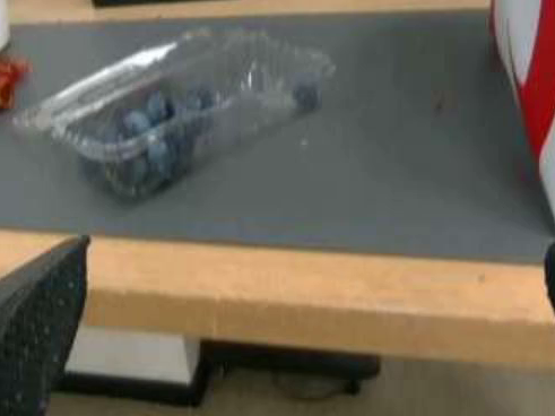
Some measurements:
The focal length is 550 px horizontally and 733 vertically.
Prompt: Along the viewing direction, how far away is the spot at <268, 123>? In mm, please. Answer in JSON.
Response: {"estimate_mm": 421}

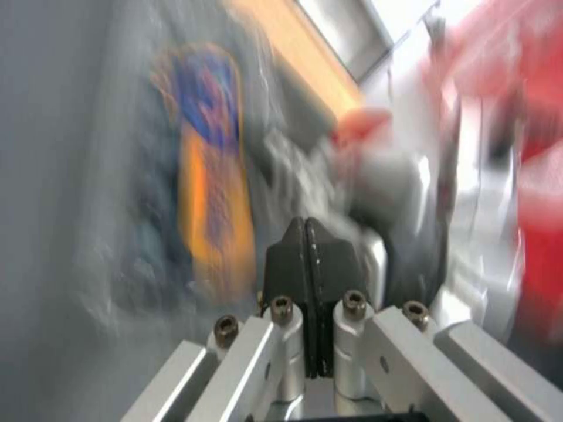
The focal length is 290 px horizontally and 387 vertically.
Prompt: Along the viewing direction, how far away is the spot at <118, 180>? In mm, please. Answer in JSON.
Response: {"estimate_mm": 177}

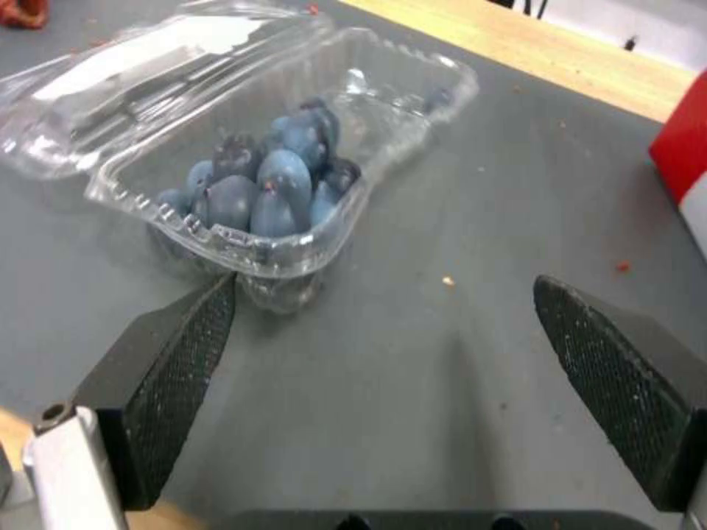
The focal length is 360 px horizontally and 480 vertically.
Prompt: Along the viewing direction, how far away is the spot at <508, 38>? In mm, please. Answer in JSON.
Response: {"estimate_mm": 447}

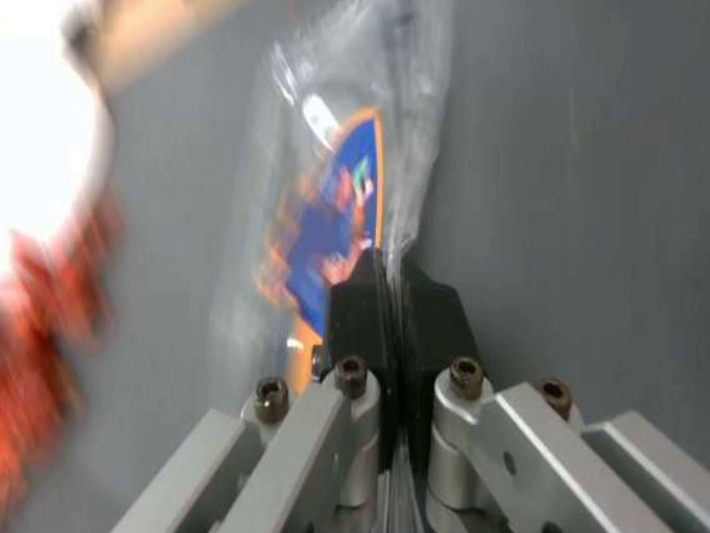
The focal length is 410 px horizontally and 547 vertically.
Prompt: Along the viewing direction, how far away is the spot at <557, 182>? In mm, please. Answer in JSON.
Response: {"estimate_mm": 136}

